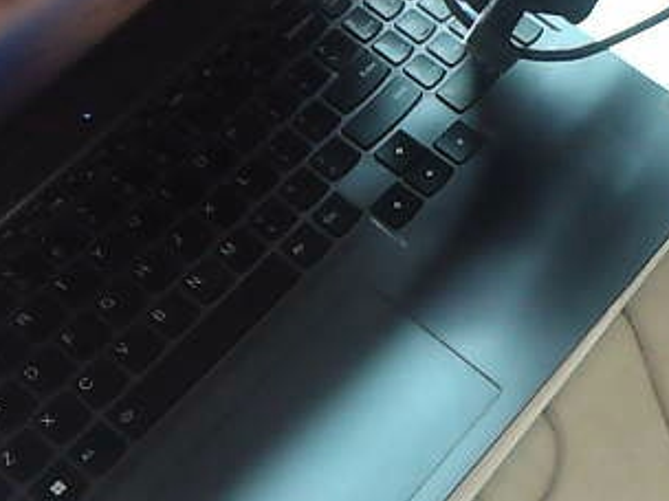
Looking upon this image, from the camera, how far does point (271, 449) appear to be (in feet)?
1.272

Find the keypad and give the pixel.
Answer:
(419,12)

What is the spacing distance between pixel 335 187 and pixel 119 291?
0.098m

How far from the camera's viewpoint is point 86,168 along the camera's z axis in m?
0.449

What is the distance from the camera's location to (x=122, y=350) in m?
0.411

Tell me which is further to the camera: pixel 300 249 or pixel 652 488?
pixel 652 488

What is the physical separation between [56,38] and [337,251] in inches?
5.33

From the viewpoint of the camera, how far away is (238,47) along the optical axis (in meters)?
0.473

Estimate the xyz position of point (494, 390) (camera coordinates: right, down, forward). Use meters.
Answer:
(0.063, 0.055, 0.390)

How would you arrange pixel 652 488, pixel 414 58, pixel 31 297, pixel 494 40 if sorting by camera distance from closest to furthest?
pixel 494 40 → pixel 31 297 → pixel 414 58 → pixel 652 488

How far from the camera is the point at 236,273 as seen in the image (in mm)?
423

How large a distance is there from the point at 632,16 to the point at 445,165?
0.435 feet

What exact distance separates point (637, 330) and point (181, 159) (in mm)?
880

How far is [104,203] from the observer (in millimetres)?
442

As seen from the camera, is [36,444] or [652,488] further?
[652,488]

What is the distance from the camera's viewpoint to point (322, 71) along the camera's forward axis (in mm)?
464

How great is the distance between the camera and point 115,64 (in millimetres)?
469

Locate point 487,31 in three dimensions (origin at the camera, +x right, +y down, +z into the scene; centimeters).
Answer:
(5.8, -8.3, 38.8)
